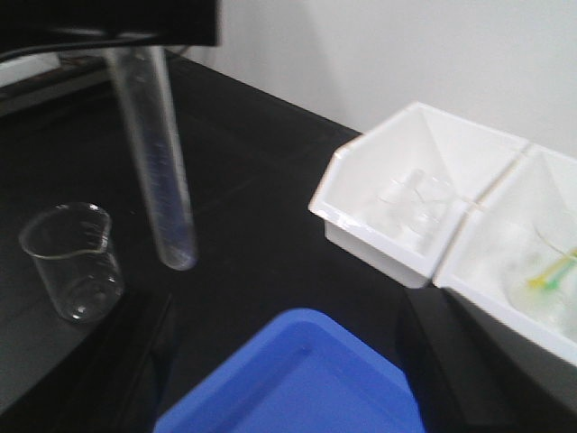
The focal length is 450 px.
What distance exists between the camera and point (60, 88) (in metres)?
0.848

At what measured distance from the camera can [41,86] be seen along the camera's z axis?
807 mm

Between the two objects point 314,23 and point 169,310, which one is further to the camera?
point 314,23

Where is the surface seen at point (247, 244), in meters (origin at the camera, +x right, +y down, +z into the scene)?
(-0.054, 0.055, 0.583)

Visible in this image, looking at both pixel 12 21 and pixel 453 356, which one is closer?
pixel 453 356

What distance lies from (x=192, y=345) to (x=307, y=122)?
1.759ft

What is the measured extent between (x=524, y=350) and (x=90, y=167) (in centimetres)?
74.8

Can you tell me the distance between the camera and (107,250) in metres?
0.447

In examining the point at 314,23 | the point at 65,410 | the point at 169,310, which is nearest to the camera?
the point at 65,410

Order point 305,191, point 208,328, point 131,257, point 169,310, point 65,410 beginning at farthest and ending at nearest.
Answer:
point 305,191, point 131,257, point 208,328, point 169,310, point 65,410

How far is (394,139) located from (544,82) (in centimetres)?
19.2

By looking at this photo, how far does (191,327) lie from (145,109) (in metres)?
0.336

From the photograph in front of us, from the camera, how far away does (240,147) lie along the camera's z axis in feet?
2.617

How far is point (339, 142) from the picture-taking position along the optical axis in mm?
809

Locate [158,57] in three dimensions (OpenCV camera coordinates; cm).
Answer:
(-5.5, -6.1, 18.9)

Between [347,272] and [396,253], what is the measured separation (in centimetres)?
8.8

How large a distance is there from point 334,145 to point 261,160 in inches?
5.56

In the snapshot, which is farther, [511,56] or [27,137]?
[27,137]

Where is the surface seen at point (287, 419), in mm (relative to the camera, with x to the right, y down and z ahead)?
(-1, 191, 398)

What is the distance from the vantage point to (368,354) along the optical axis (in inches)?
15.91

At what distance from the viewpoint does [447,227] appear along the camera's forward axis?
454mm

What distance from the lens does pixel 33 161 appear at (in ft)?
2.442

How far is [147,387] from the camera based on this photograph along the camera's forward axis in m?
0.088
